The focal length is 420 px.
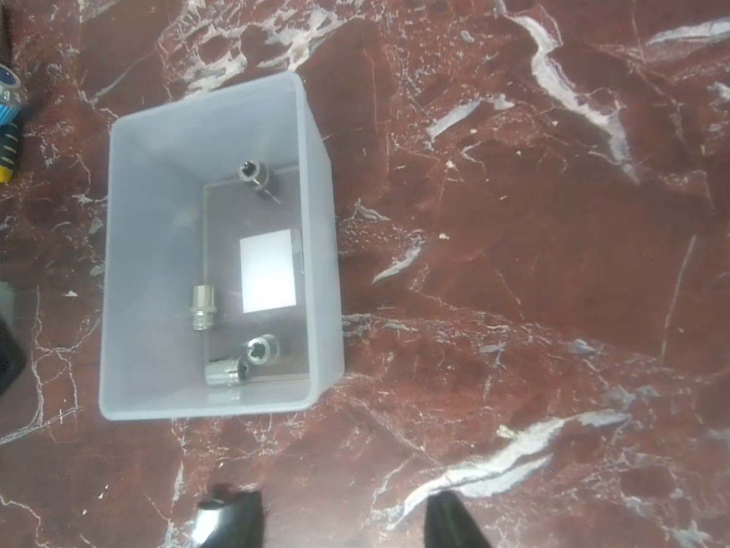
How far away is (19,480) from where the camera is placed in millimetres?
276

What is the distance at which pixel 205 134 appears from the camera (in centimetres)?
23.1

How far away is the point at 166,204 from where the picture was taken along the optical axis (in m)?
0.246

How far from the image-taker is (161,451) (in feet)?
0.847

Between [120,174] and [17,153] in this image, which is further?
[17,153]

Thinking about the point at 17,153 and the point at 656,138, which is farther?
the point at 17,153

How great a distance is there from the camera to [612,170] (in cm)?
22.9

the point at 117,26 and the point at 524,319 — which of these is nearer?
the point at 524,319

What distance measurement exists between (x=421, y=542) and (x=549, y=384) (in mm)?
100

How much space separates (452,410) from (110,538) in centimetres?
22.7

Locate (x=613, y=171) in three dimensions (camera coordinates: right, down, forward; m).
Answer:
(0.130, -0.050, 0.229)

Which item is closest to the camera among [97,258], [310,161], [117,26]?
[310,161]

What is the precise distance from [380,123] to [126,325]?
0.593ft

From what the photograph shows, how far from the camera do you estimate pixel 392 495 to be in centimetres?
22.5

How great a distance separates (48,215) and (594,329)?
1.243ft

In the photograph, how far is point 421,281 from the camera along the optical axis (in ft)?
0.790

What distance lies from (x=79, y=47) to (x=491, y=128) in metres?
0.334

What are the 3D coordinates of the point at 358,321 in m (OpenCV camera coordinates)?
(-0.005, 0.026, 0.244)

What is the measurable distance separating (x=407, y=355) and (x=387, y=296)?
0.107ft

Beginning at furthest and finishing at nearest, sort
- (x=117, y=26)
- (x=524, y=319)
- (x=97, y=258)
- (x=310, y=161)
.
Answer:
(x=117, y=26) > (x=97, y=258) > (x=524, y=319) > (x=310, y=161)

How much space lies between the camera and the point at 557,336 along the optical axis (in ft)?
0.727

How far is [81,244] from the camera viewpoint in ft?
0.982

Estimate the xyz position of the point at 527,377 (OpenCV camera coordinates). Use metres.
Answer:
(0.083, 0.049, 0.221)
